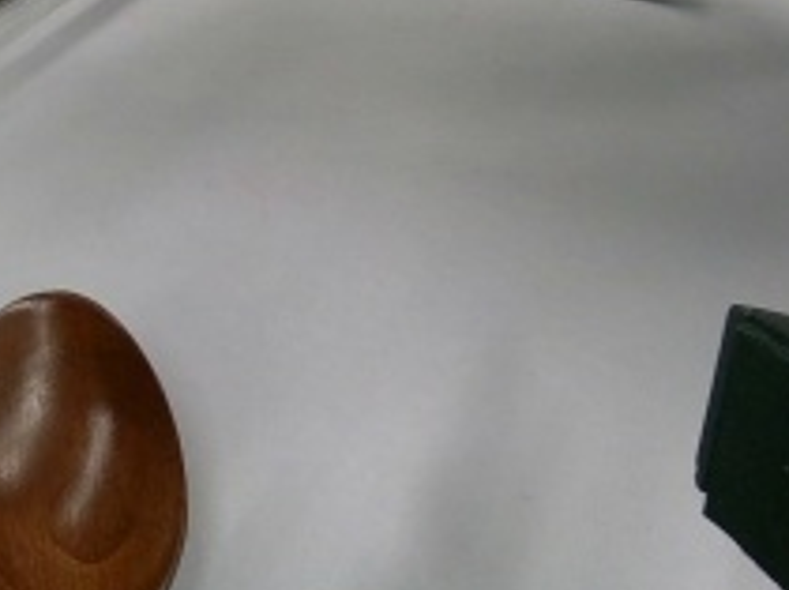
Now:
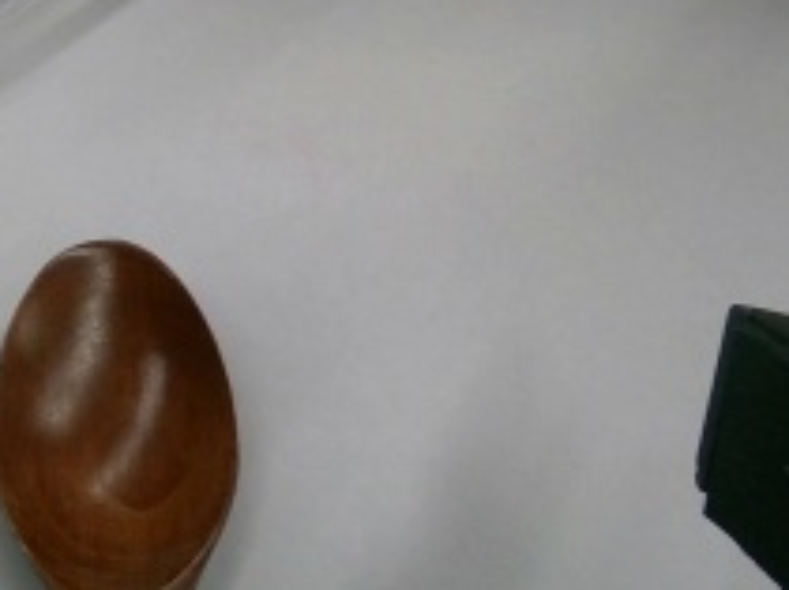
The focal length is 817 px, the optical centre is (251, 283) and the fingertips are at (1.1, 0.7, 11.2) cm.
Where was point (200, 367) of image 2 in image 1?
[148, 417]
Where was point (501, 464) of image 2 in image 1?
[474, 486]
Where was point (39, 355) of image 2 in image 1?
out of view
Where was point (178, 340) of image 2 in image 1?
[125, 389]
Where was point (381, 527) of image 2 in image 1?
[340, 566]
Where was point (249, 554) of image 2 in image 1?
out of view
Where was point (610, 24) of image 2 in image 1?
[553, 49]
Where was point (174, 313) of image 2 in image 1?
[121, 363]
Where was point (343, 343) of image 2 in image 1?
[295, 382]
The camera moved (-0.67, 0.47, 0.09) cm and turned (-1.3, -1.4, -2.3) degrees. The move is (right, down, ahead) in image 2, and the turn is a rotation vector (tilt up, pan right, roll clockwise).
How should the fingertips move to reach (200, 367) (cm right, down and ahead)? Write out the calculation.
Match in image 1: (148, 417)
Lens distortion: small
With the camera's turn undone = (148, 417) rotated by (1.3, 1.4, 2.3) degrees = (164, 394)
Disparity in x = 164 - 200 = -36 px
Pixels from centre = 164 - 251 = -87 px
Depth = (focal length · move right - pixels from centre · move ahead) / disparity = (817 · (-0.67) - (-87) · 0.09) / (-36) = (-547.39 - (-7.83)) / (-36) = -539.56 / (-36) = 15.0 cm
Right of the camera = (x - centre x) · depth / focal length = (200 - 251) · 15.0 / 817 = -0.9 cm
Down from the camera = (y - centre y) · depth / focal length = (367 - 283) · 15.0 / 817 = 1.5 cm
Offset = (right, down, depth) - fingertips = (-0.9, 1.5, 15.0) - (1.1, 0.7, 11.2) = (-2.0, 0.8, 3.8) cm
Would the fingertips close on that exact spot? no
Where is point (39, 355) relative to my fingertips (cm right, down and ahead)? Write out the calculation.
Match in image 1: out of view, so can't triangulate
Estimated depth ≈ 14.6 cm
Right of the camera = (x - centre x) · depth / focal length = (39 - 251) · 14.6 / 817 = -3.8 cm
Down from the camera = (y - centre y) · depth / focal length = (355 - 283) · 14.6 / 817 = 1.3 cm
Offset = (right, down, depth) - fingertips = (-3.8, 1.3, 14.6) - (1.1, 0.7, 11.2) = (-4.9, 0.6, 3.4) cm
Would the fingertips close on that exact spot? no
